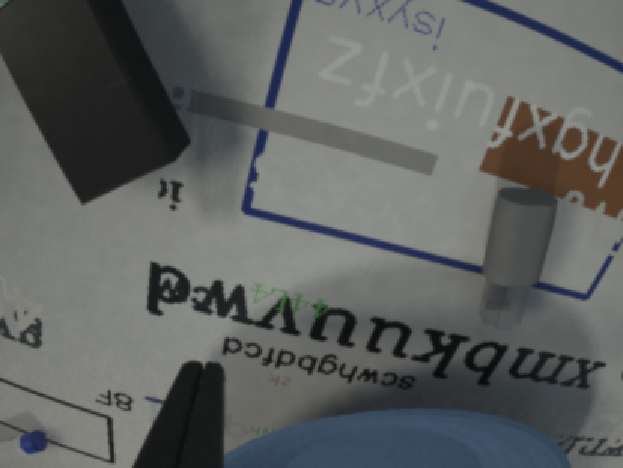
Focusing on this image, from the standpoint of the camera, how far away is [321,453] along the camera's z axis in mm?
168

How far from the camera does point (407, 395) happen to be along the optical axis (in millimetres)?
157

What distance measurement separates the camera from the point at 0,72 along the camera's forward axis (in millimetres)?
109

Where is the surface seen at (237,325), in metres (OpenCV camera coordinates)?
(-0.023, 0.028, 0.145)

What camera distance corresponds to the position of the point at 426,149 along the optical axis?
0.116 meters

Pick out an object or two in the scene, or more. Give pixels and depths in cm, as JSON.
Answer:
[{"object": "plug", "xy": [515, 253], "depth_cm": 11.6}, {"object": "pencil", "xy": [0, 452], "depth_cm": 18.1}, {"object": "block", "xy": [88, 77], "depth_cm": 9.4}]

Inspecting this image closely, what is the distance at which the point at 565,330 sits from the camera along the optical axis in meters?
0.142

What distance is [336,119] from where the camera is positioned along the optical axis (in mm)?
114

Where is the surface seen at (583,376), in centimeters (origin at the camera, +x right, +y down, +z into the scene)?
(9.9, 5.2, 15.2)

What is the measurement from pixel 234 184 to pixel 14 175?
6.8cm

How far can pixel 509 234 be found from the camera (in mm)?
114

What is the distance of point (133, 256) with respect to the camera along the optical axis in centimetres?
13.5
